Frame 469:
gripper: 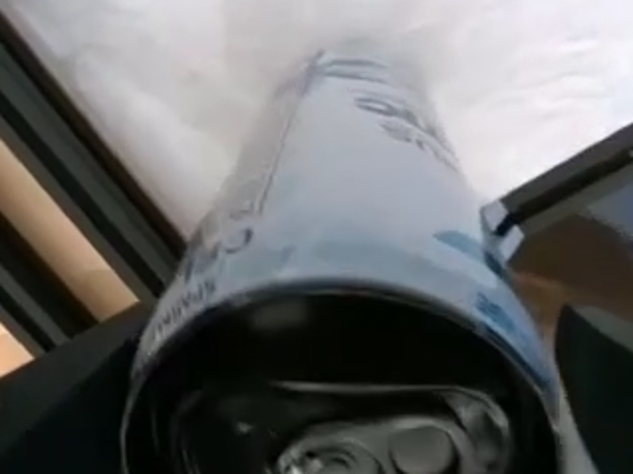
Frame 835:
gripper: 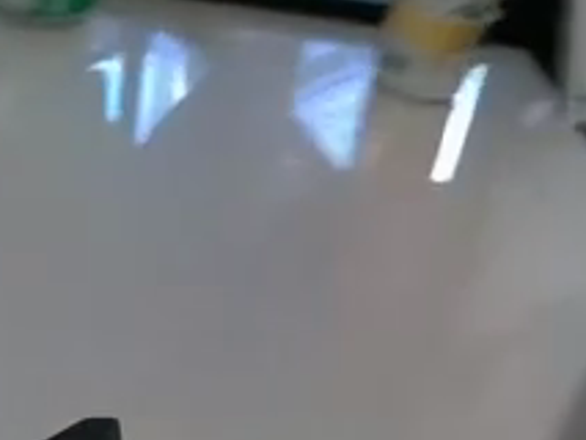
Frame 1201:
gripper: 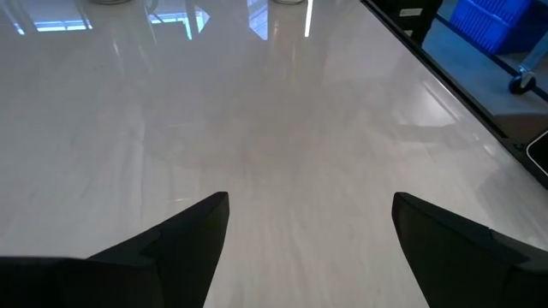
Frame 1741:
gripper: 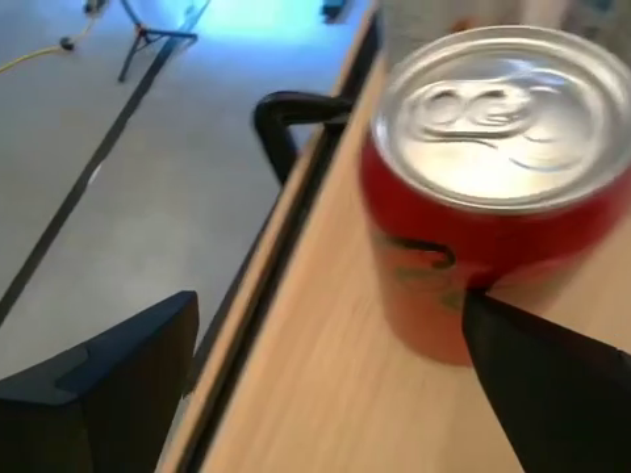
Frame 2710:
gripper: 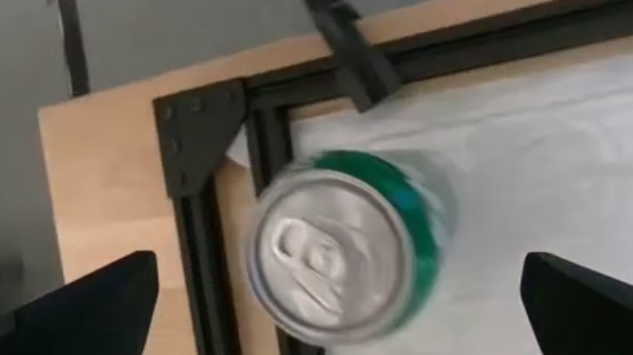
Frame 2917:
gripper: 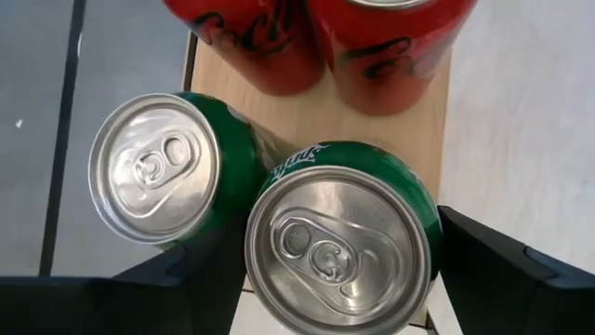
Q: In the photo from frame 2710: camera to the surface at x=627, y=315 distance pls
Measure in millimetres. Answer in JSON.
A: {"estimate_mm": 79}
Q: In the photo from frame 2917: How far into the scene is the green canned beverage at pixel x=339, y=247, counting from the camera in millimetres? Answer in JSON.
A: {"estimate_mm": 84}
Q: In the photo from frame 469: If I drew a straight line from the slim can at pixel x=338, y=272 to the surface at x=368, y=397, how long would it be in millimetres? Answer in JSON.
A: {"estimate_mm": 18}
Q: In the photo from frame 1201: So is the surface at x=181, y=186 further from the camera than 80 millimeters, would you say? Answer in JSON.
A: {"estimate": true}
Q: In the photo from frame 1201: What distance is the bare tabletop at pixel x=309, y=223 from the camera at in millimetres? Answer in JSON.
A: {"estimate_mm": 165}
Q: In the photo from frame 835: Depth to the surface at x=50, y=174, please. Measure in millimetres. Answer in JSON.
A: {"estimate_mm": 382}
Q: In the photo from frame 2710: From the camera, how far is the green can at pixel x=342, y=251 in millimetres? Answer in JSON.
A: {"estimate_mm": 141}
